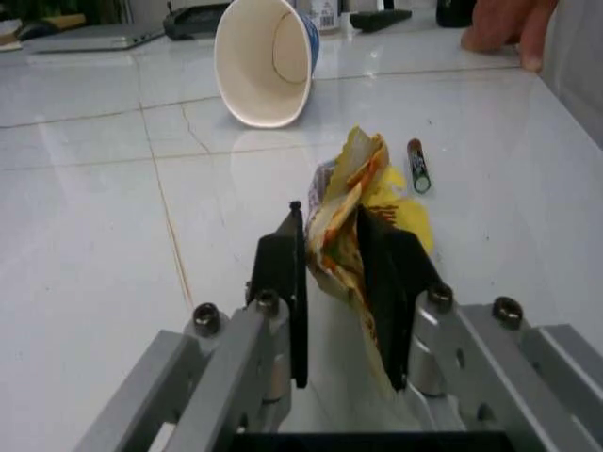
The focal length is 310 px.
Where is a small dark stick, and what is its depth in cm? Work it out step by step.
Position in the image: (416, 164)
Endpoints: (412, 139), (424, 193)
Size in pixels = √((424 − 412)² + (193 − 139)²) = 55 px
Actual size ≈ 4.1 cm
Distance = focal length × actual size / size in pixels = 310 × 4.1 / 55 = 23.1 cm
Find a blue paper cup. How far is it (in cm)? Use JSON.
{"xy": [264, 61], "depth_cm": 34.7}
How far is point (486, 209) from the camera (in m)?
0.19
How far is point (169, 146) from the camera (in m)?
0.29
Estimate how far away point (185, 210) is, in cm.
21.8
